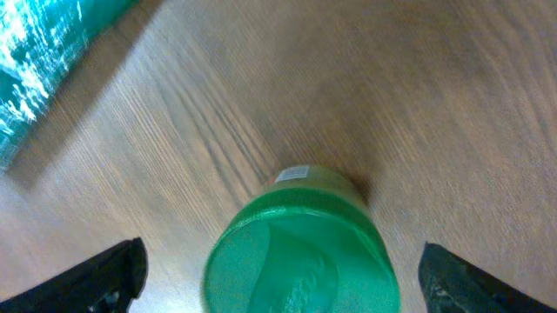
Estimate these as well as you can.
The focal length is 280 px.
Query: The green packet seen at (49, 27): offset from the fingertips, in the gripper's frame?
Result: Left: 0.135 m; up: 0.072 m; forward: 0.110 m.
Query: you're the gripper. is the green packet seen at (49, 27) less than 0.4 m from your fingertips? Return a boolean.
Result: True
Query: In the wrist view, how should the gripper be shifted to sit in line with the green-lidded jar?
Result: Right: 0.009 m; down: 0.008 m.
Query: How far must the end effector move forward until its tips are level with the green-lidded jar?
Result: 0.007 m.
